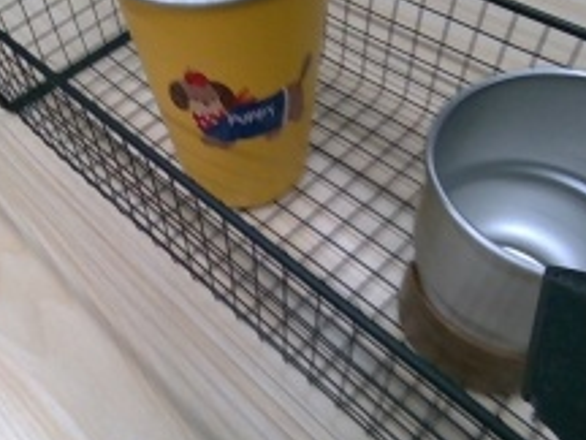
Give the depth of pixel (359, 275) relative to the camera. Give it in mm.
254
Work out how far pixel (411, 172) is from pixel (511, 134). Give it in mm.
78
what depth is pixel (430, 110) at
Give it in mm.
310
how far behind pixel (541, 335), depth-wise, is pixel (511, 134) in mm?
120
